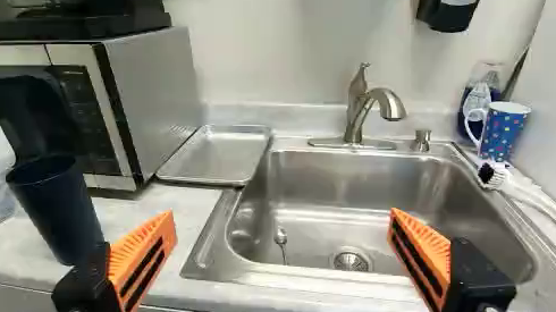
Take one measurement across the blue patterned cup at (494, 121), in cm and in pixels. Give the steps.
True span ≈ 13.6 cm
Edges: (480, 156), (503, 102)
Span in the image = √((503 − 480)² + (156 − 102)²) = 59 px
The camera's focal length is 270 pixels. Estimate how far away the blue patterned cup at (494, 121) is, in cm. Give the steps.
Depth = focal length × true span / span in the image = 270 × 13.6 / 59 = 62.2 cm
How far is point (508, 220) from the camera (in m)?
0.48
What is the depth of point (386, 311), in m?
0.35
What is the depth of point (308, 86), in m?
0.79
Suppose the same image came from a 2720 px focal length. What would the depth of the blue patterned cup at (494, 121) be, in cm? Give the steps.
Depth = focal length × true span / span in the image = 2720 × 13.6 / 59 = 627.0 cm
